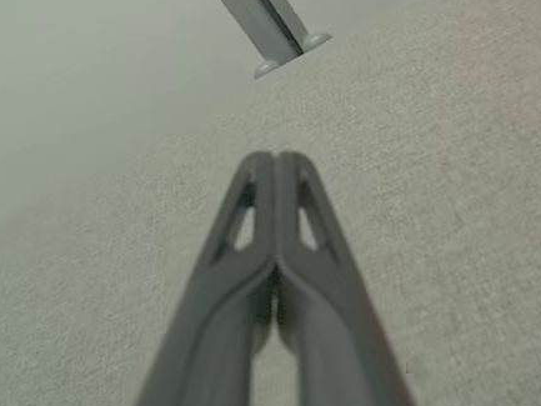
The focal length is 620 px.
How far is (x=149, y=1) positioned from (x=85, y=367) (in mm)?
495

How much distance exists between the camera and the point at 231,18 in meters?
0.699

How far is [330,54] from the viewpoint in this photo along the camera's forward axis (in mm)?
406

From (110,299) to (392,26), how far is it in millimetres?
234

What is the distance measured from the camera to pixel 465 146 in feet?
0.841

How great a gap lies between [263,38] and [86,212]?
374 mm

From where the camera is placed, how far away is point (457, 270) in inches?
8.64

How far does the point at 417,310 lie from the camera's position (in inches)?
8.59

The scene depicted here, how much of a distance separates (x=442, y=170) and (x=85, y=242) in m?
0.232

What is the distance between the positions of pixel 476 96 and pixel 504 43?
0.040m

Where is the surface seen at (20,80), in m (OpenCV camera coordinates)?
(-0.310, -0.153, 0.755)

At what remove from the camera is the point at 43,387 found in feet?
1.007

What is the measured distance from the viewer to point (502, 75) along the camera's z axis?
10.81 inches

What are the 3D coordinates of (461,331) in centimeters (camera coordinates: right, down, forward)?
(6.2, 4.1, 20.4)

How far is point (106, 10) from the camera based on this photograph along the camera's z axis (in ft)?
2.273

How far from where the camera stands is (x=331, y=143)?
1.028 ft

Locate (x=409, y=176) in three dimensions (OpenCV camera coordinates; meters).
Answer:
(0.059, -0.012, 0.263)

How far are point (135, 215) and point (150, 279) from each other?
70 mm
